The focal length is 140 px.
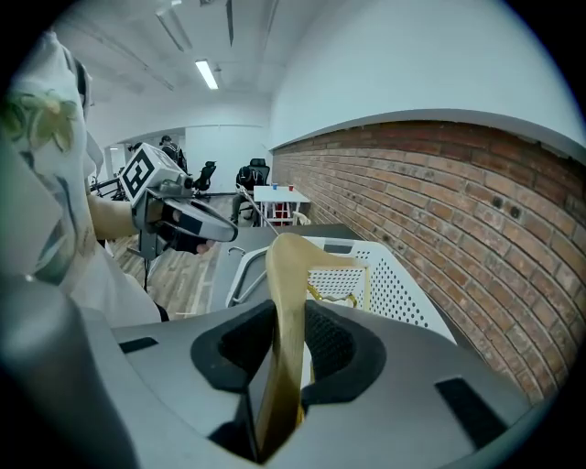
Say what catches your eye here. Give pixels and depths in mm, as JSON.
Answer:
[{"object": "white perforated basket", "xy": [396, 287], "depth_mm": 257}]

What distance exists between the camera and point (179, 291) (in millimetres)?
1082

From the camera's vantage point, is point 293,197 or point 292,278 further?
point 293,197

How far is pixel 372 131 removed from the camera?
2.103ft

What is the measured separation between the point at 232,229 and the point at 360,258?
334mm

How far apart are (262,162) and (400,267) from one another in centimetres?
300.3

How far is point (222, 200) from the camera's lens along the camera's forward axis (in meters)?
3.600

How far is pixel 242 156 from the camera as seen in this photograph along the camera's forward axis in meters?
3.585

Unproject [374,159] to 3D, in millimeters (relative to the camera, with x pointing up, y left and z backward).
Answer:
(417, -481, -675)

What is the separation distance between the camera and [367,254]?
35.1 centimetres

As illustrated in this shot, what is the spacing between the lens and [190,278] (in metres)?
1.260

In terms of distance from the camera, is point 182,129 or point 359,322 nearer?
point 359,322

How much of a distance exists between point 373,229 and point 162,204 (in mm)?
878

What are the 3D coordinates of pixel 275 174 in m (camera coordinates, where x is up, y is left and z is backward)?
(1.516, 0.410, -3.472)

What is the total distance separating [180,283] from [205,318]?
163.4cm

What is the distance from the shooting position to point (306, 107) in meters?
1.146

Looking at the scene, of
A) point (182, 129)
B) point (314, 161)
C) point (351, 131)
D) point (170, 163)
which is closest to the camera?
point (170, 163)

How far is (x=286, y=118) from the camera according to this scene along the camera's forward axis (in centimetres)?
184.9
